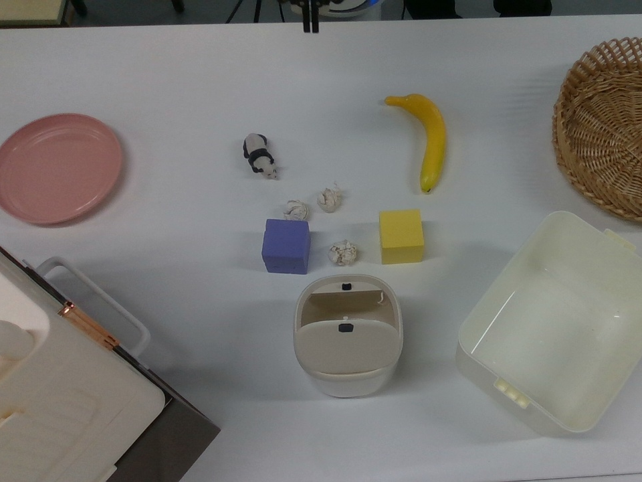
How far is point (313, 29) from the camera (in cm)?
64.8
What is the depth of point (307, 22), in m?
0.64
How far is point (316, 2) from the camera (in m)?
0.61
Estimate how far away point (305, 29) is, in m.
0.65
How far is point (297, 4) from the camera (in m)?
0.61
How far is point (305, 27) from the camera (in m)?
0.64
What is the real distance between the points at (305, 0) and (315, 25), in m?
0.04
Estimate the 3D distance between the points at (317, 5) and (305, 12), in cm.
1.7
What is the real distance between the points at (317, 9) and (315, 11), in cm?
0.5
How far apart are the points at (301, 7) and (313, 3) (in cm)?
1.7
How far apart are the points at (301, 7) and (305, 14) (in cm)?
0.8
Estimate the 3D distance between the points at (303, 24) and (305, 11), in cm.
2.3
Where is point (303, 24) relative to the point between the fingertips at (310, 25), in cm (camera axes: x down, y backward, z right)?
0.3, 1.1, -0.6
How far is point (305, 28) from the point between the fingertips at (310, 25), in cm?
1.4
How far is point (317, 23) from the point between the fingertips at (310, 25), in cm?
1.5
